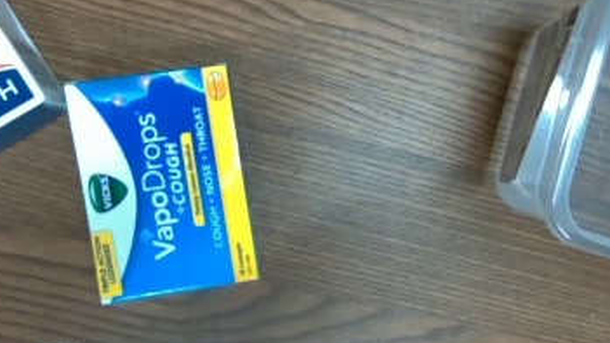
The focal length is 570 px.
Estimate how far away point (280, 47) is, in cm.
31.4
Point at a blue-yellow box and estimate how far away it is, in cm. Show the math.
Pixel: (153, 131)
Opposite edges: (145, 73), (179, 292)
Apparent span = sqrt((179 - 145)^2 + (292 - 73)^2) = 222 px
Actual span: about 11.0 cm
Depth = focal length * actual span / apparent span = 570 * 11.0 / 222 = 28.2 cm
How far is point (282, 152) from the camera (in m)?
0.32
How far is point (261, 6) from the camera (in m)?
0.31
